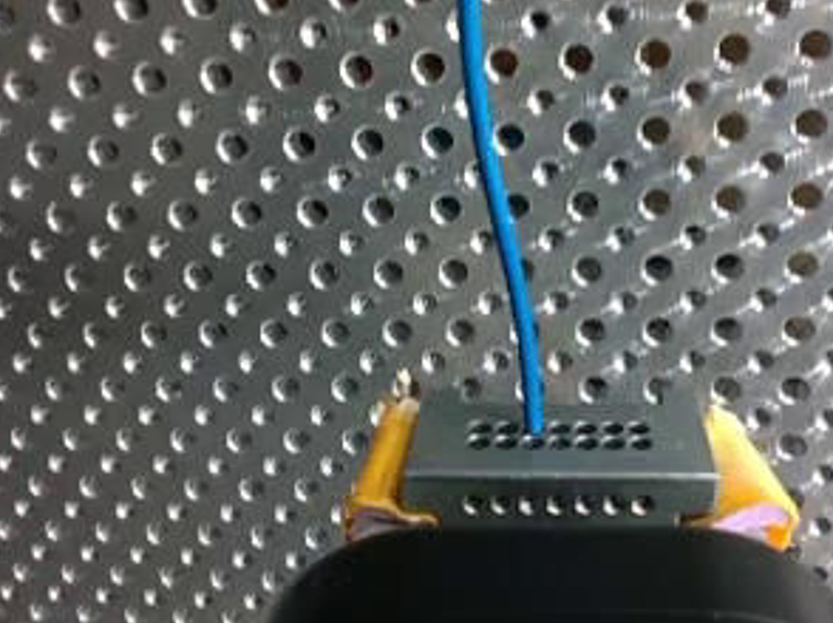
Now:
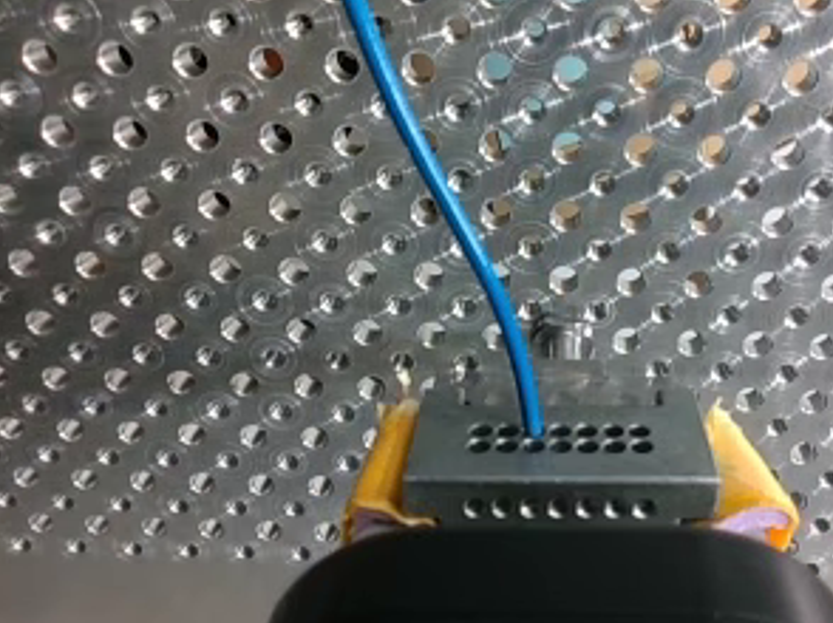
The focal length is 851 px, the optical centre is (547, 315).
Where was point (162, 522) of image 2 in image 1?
out of view
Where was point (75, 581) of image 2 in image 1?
out of view
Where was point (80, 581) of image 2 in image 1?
out of view
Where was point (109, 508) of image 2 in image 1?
out of view
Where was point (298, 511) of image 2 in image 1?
out of view
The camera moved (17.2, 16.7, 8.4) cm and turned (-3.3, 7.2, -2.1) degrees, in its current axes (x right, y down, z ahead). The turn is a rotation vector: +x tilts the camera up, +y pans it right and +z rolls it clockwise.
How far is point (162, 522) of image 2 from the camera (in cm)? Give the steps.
Same point in image 1: out of view, so can't triangulate
Depth ≈ 30.3 cm
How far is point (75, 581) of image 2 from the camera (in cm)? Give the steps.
Same point in image 1: out of view, so can't triangulate
Depth ≈ 31.5 cm
